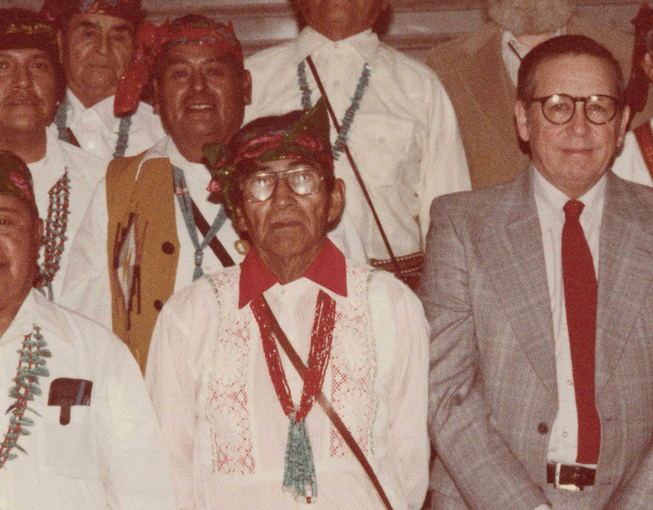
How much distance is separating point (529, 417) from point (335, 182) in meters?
0.69

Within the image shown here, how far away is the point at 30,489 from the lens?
3.28 metres

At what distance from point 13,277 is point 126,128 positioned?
68.8 inches

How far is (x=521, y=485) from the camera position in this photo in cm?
333

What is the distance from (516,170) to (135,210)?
4.14 ft

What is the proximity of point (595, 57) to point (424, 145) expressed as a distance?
1.11 m

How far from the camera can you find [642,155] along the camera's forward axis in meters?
4.40

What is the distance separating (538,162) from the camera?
3569 millimetres

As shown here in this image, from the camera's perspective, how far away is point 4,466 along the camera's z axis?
10.7ft

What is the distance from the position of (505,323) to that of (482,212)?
0.28 metres

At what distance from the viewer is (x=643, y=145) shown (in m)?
4.42

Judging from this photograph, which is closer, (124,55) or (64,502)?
(64,502)

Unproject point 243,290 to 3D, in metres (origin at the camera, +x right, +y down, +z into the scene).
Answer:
(-0.19, 0.08, 3.49)

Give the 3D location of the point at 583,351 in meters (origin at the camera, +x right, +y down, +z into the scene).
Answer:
(0.58, 0.22, 3.45)

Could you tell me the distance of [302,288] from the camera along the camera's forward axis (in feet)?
11.5

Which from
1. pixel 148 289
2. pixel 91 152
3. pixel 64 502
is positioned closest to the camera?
pixel 64 502

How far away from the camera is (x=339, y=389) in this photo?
11.3 feet

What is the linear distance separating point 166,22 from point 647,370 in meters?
1.76

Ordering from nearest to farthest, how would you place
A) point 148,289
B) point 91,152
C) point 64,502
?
point 64,502, point 148,289, point 91,152

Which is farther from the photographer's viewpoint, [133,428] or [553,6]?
[553,6]

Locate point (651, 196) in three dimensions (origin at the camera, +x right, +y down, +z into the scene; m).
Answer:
(0.76, -0.14, 3.59)

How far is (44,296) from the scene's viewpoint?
371 centimetres
